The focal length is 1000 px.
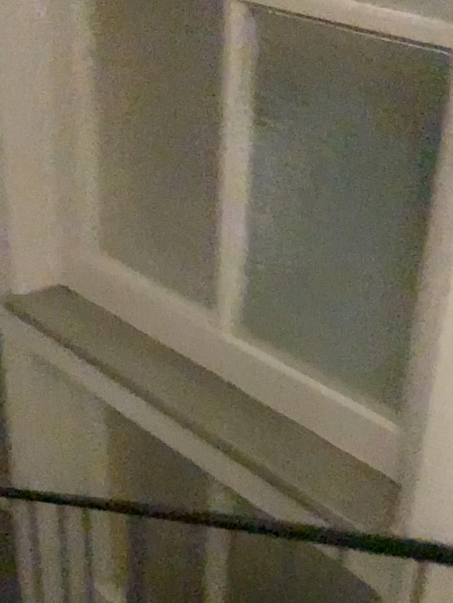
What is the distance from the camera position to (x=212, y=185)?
2534 mm

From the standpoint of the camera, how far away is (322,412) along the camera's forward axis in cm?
238

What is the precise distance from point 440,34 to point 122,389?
4.12 feet

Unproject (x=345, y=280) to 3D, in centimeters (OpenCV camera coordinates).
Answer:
(26, -5, 224)

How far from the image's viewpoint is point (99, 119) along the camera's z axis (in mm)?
2803

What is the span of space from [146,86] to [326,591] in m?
1.33

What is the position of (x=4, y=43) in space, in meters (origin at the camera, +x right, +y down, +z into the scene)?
(-0.60, -0.69, 2.79)

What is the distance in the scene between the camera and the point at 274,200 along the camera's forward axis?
2357 mm

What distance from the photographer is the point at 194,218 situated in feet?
8.75

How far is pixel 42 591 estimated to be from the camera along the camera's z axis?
3686 mm

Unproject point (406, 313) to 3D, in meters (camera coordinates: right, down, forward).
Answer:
(0.37, 0.02, 2.09)

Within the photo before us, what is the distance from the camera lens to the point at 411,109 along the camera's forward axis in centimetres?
197

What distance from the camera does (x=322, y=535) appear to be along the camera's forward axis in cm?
207

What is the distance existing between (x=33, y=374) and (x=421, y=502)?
1.84 meters

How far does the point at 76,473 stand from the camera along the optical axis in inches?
132
